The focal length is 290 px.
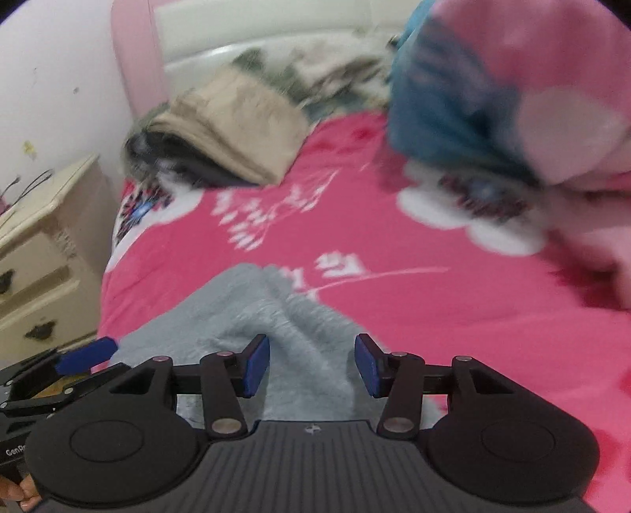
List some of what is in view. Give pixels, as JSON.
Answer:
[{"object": "cream nightstand", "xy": [43, 253]}]

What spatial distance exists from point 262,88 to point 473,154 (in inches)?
15.15

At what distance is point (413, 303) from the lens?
0.762 feet

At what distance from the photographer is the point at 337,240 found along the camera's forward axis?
301 mm

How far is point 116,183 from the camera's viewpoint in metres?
0.772

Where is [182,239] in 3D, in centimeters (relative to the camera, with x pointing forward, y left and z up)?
(32.7, 15.6, 3.4)

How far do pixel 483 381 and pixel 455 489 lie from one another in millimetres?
48

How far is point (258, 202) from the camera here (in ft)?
1.210

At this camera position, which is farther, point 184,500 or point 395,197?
point 395,197

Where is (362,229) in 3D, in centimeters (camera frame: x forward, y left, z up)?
(31.0, -5.2, 4.1)

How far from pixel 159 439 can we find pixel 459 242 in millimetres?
302

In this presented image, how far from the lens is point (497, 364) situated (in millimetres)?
180

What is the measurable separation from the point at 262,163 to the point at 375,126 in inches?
10.35

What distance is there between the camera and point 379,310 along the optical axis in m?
0.231

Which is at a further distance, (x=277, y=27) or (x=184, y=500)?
(x=277, y=27)

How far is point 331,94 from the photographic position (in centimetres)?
58.2

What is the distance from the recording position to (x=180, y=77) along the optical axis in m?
0.601

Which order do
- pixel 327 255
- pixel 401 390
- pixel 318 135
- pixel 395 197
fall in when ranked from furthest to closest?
pixel 318 135 > pixel 395 197 > pixel 327 255 > pixel 401 390
